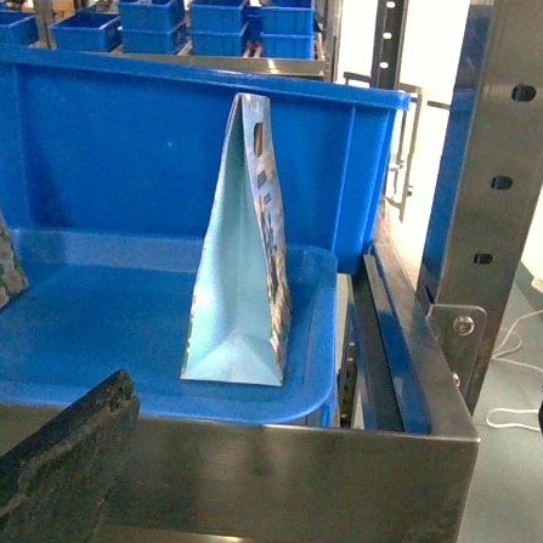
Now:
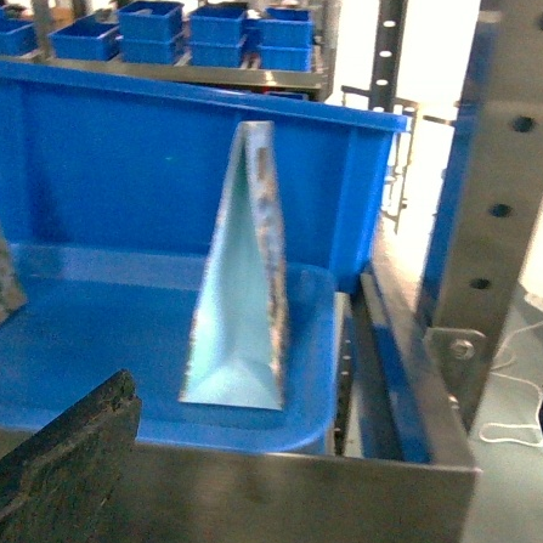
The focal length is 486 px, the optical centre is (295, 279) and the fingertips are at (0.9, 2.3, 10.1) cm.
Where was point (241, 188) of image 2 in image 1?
[238, 163]
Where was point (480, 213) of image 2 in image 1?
[481, 185]
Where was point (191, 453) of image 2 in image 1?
[192, 425]
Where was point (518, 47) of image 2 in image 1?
[517, 11]
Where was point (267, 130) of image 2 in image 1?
[263, 105]
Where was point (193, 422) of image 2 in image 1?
[194, 396]
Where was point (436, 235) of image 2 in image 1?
[438, 211]
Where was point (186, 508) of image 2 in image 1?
[188, 481]
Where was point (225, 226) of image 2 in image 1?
[221, 201]
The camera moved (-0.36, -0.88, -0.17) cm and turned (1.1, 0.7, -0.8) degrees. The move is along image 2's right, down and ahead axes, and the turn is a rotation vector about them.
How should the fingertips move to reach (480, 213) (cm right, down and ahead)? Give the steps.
Same point in image 1: (481, 185)
Lens distortion: small
With the camera's turn undone = (481, 185) rotated by (-1.1, -0.7, 0.8) degrees = (475, 198)
Parallax in y = 198 - 213 = -15 px
Pixels from centre = 198 - 279 = -81 px
Depth = (focal length * move down - pixels from centre * move ahead) / parallax = (486 * (-0.88) - (-81) * (-0.17)) / (-15) = (-427.68 - 13.77) / (-15) = -441.45 / (-15) = 29.4 cm
Right of the camera = (x - centre x) * depth / focal length = (480 - 295) * 29.4 / 486 = 11.2 cm
Down from the camera = (y - centre y) * depth / focal length = (213 - 279) * 29.4 / 486 = -4.0 cm
From the fingertips = (right, down, depth) - fingertips = (11.2, -4.0, 29.4) - (0.9, 2.3, 10.1) = (10.3, -6.3, 19.3) cm
Would closing now pinch that exact spot? no
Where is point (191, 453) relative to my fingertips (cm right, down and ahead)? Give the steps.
Same point in image 1: (192, 425)
Lens distortion: small
With the camera's turn undone = (192, 425) rotated by (-1.1, -0.7, 0.8) degrees = (183, 434)
Parallax in y = 434 - 453 = -19 px
Pixels from centre = 434 - 279 = 155 px
Depth = (focal length * move down - pixels from centre * move ahead) / parallax = (486 * (-0.88) - 155 * (-0.17)) / (-19) = (-427.68 - (-26.35)) / (-19) = -401.33 / (-19) = 21.1 cm
Right of the camera = (x - centre x) * depth / focal length = (191 - 295) * 21.1 / 486 = -4.5 cm
Down from the camera = (y - centre y) * depth / focal length = (453 - 279) * 21.1 / 486 = 7.6 cm
From the fingertips = (right, down, depth) - fingertips = (-4.5, 7.6, 21.1) - (0.9, 2.3, 10.1) = (-5.4, 5.3, 11.0) cm
Would closing now pinch that exact spot? no
